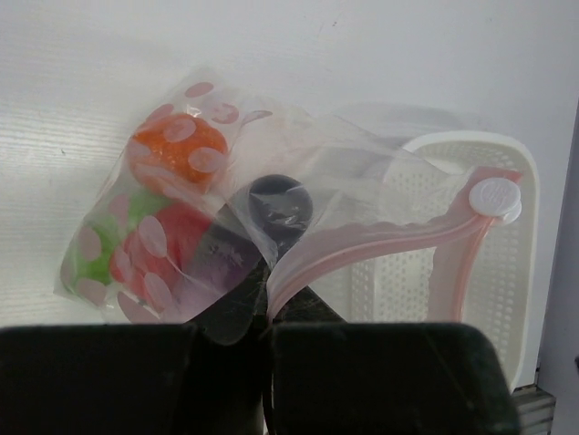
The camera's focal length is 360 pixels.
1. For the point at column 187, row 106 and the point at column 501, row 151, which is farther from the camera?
point at column 501, row 151
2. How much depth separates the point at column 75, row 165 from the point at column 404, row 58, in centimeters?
11.6
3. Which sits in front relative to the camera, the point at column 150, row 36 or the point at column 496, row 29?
point at column 150, row 36
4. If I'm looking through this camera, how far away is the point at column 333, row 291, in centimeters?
42.7
